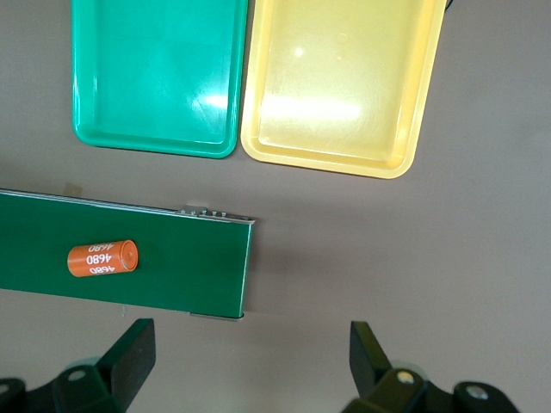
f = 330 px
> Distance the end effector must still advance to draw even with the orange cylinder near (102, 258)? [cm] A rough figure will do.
30 centimetres
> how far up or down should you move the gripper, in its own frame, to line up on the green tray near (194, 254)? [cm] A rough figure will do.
5 centimetres down
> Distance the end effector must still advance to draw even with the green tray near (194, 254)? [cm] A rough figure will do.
33 centimetres
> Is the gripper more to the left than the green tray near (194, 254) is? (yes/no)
no
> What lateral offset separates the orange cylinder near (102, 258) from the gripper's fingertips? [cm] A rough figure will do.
23 centimetres to the left
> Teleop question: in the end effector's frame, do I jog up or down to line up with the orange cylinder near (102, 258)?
down
